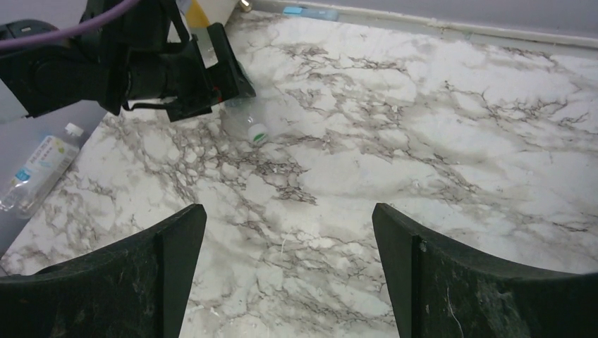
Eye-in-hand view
Report the point-to-point distance between the spot at [68, 141] and the spot at [487, 137]. I need it in m. Digits only.
0.777

What depth does the camera see the spot at [187, 86] at (m)? Digits only.
0.394

What's the distance from my viewpoint to the spot at [281, 117] (m)? Digits only.
0.521

Could you tell me how far apart the spot at [293, 48] and the spot at [281, 117] really are (m)? Digits only.
0.149

